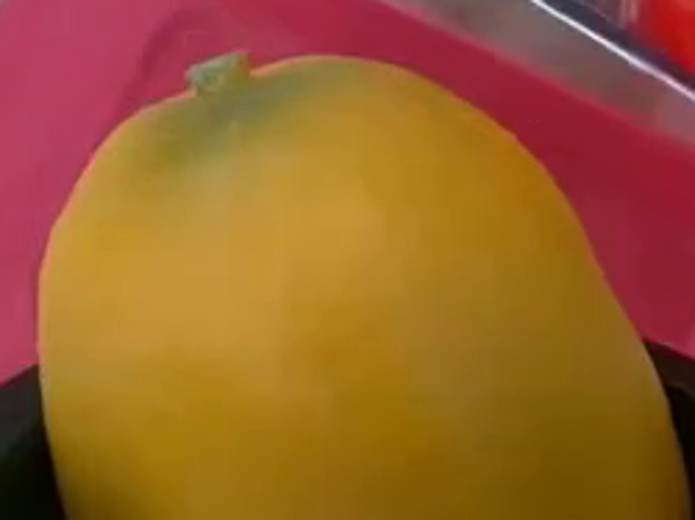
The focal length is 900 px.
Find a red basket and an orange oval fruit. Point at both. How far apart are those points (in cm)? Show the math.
Red basket: at (26, 168), depth ~ 22.8 cm
Orange oval fruit: at (357, 374), depth ~ 6.8 cm
Offset in the image plane ~ 7.5 cm
Depth offset = 22.8 - 6.8 = 16.0 cm
Straight-line distance = sqrt(offset in the image plane**2 + depth offset**2) = sqrt(7.5**2 + 16.0**2) = 17.7 cm
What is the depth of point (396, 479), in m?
0.069
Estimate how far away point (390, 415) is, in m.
0.068
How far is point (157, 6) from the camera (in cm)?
24.8
